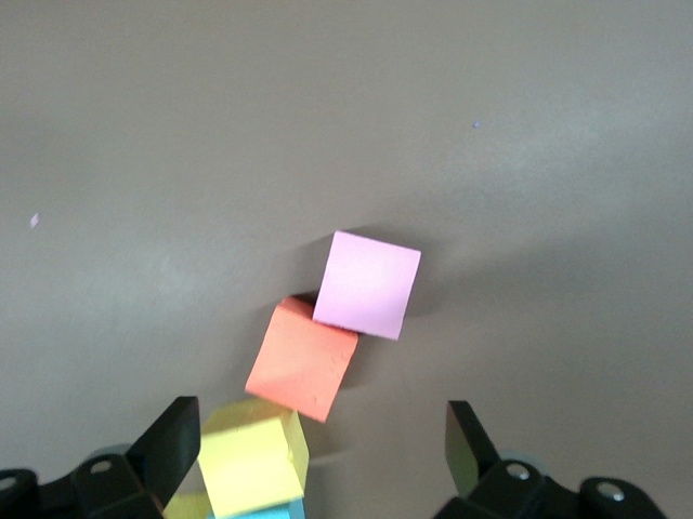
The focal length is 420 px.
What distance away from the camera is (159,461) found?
0.120m

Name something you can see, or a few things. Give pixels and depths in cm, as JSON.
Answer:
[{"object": "crowded orange cube", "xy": [302, 358], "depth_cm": 28.4}]

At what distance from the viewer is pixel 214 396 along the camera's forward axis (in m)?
0.344

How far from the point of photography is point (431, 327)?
1.127 feet

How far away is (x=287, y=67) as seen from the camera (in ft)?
1.082

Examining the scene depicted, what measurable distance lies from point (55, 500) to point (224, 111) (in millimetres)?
293

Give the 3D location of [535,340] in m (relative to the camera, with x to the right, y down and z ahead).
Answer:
(0.153, 0.063, 0.345)

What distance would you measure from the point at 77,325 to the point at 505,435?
364 mm

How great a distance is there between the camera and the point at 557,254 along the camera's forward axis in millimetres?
342

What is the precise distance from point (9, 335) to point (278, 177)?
254 millimetres

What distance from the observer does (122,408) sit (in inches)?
13.50

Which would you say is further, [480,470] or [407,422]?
[407,422]

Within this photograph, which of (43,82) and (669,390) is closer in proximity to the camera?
(43,82)

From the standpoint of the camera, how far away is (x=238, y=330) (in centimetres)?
34.1

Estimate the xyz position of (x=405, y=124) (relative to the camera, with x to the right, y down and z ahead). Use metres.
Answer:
(0.044, -0.111, 0.334)

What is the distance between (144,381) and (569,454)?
35.9 centimetres

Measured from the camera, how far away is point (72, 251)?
335 millimetres
